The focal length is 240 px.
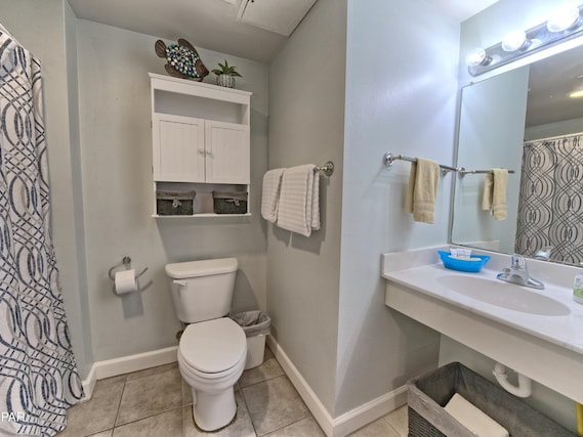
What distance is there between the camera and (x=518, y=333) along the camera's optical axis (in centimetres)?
84

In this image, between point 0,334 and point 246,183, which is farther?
point 246,183

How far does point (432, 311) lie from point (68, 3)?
2.46 m

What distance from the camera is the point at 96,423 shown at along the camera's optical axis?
1.22 meters

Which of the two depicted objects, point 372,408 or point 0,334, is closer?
point 0,334

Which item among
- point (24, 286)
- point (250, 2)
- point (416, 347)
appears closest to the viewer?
point (24, 286)

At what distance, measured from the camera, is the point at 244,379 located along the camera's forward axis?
5.24ft

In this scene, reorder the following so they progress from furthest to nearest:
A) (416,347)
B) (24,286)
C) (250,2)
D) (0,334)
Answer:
(416,347)
(250,2)
(24,286)
(0,334)

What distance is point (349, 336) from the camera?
1.22 m

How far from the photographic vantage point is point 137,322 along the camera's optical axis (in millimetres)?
1611

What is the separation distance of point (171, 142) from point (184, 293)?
3.15ft

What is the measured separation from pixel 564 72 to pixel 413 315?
4.40ft

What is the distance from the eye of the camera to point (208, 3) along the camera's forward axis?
4.17 feet

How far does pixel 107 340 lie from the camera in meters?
1.54

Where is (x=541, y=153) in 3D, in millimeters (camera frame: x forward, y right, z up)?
(1237, 1217, 322)

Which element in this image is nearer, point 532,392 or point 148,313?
point 532,392

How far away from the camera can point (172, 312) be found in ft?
5.60

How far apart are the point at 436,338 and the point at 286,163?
4.85ft

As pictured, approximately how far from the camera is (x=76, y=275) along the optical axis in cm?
130

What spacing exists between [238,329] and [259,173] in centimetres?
114

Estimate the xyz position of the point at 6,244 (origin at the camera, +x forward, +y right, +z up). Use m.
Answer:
(0.88, -1.15, -0.10)

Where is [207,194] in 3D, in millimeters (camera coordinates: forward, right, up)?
(1719, -634, 175)

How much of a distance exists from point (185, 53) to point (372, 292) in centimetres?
181
